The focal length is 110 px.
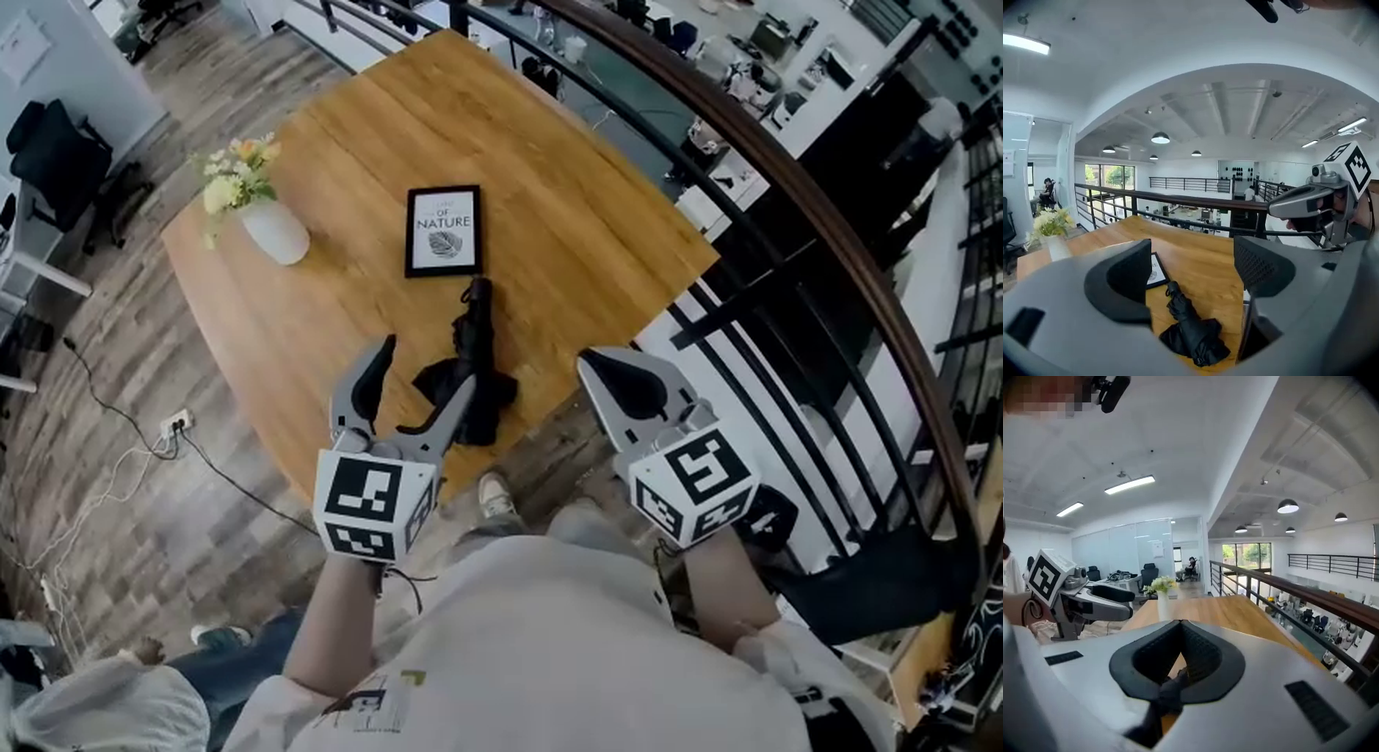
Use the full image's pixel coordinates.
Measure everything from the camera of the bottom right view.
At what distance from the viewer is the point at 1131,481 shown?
70.68 inches

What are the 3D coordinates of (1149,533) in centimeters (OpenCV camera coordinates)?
(-123.1, -91.3, 311.9)

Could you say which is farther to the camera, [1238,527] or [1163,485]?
[1238,527]

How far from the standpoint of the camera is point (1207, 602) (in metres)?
0.981

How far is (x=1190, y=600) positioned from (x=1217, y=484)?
6.672 ft

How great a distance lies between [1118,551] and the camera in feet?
10.319

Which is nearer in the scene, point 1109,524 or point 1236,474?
point 1236,474

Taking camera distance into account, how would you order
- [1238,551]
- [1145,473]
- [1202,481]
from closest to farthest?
1. [1145,473]
2. [1202,481]
3. [1238,551]

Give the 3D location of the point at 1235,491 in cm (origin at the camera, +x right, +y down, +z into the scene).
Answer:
(68.7, -110.4, 147.3)

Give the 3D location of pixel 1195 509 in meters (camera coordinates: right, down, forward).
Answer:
(0.148, -1.596, 3.050)

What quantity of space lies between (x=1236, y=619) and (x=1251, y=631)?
0.153 metres

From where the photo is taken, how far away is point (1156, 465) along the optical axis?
2.168m

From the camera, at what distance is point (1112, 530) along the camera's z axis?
3080mm

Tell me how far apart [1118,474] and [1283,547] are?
8.599 m

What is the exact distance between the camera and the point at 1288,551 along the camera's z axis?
5982 mm

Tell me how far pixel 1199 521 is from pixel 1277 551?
6.059 meters

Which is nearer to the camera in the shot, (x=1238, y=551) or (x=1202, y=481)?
(x=1202, y=481)

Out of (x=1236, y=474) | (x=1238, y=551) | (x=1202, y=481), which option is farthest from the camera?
(x=1238, y=551)

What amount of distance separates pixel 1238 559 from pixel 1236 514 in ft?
8.746

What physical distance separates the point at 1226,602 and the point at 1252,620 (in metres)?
0.317

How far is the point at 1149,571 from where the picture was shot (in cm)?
292.6

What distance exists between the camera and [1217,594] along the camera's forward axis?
312.7 centimetres

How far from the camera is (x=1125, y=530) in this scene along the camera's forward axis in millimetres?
3090
